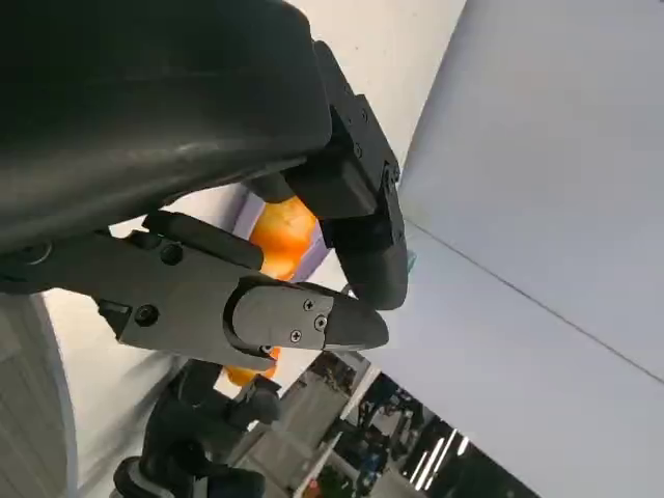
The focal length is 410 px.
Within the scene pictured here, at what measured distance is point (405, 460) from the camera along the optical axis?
124.00 inches

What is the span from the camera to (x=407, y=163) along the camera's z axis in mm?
681

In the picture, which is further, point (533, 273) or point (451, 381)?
point (451, 381)

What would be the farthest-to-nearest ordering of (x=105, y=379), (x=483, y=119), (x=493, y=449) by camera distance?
1. (x=493, y=449)
2. (x=483, y=119)
3. (x=105, y=379)

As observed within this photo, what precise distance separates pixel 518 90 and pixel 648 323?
352 mm

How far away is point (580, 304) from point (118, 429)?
596 millimetres

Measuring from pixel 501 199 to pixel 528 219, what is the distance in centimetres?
4.7

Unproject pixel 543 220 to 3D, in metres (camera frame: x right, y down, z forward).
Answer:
(0.290, -0.043, 0.575)

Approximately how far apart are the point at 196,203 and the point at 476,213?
1.546 ft

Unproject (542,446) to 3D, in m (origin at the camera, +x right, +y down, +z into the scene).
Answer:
(0.364, 0.350, 0.719)

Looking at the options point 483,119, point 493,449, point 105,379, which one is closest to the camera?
point 105,379

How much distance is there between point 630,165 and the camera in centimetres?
48.3

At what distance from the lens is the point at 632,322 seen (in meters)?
0.546

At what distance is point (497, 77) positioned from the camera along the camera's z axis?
53.8 cm

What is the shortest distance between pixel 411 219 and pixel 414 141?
13.7 centimetres

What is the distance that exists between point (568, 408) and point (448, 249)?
1.050 ft

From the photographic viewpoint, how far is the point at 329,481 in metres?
3.134

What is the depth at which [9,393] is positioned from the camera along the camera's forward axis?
1169 mm

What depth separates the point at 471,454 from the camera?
9.838 feet

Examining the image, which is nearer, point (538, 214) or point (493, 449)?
point (538, 214)

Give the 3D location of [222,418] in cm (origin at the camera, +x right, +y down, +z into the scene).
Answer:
(-11.2, 16.4, 39.6)

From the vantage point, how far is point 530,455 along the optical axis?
2.437 feet
